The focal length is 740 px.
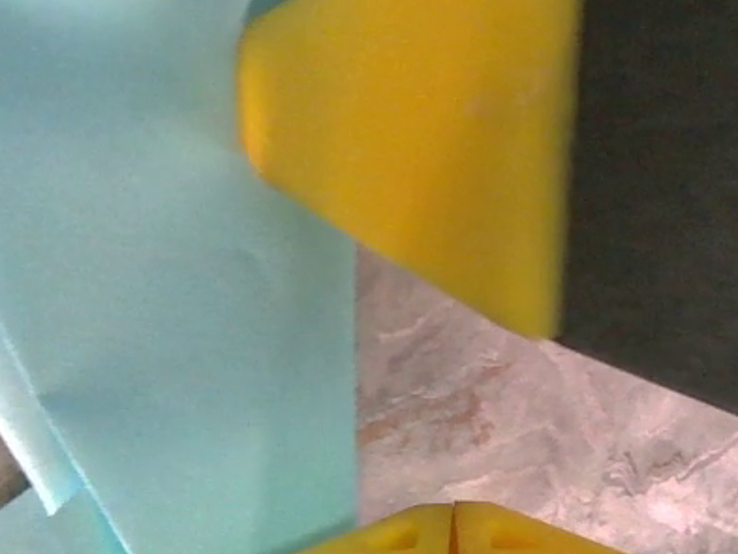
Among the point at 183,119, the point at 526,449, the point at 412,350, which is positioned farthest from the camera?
the point at 526,449

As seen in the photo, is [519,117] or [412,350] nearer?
[519,117]

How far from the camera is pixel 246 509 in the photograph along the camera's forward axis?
9.2 cm

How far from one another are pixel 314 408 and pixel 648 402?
10.5 cm

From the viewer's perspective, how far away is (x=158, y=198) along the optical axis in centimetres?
7.6

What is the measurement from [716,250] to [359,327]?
5.7 cm

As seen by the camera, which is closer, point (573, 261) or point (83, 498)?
point (573, 261)

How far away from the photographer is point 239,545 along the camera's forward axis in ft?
0.30

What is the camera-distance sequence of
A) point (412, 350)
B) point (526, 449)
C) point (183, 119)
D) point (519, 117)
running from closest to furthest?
point (519, 117)
point (183, 119)
point (412, 350)
point (526, 449)

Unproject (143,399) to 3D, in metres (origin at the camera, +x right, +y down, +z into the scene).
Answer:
(-0.023, 0.013, 0.080)

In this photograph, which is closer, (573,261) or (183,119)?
(573,261)

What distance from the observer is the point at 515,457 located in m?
0.13

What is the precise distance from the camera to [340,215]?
0.07 metres

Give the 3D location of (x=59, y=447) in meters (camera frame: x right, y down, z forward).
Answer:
(-0.030, 0.017, 0.075)

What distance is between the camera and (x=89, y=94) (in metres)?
0.07

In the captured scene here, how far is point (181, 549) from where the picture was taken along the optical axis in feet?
0.29

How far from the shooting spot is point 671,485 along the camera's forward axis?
0.19 meters

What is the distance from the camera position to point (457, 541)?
0.252ft

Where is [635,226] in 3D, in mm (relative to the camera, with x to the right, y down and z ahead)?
(19, -4, 50)

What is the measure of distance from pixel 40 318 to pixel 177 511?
28 millimetres

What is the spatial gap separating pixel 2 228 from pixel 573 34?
0.05m

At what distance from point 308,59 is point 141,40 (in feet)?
0.05

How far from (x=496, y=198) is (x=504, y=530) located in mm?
43
